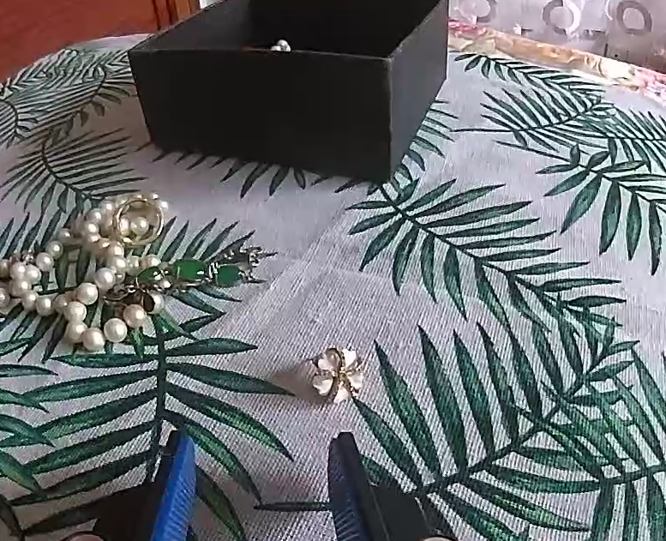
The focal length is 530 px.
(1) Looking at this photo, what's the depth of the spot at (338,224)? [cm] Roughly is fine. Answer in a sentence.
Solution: The spot at (338,224) has a depth from the camera of 21cm.
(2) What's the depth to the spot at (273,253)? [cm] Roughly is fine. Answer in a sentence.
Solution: The z-distance from the camera to the spot at (273,253) is 20cm.
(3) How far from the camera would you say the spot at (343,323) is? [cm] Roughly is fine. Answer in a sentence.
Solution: From where the picture was taken, the spot at (343,323) is about 17cm away.
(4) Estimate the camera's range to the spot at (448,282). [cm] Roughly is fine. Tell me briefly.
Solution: The camera is separated from the spot at (448,282) by 18cm.
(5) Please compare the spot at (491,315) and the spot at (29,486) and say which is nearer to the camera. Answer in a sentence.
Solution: The spot at (491,315) and the spot at (29,486) differ in depth, and the closer of them is the spot at (29,486).
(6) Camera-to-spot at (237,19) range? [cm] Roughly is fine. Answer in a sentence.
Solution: The camera sees the spot at (237,19) at a depth of 30cm.
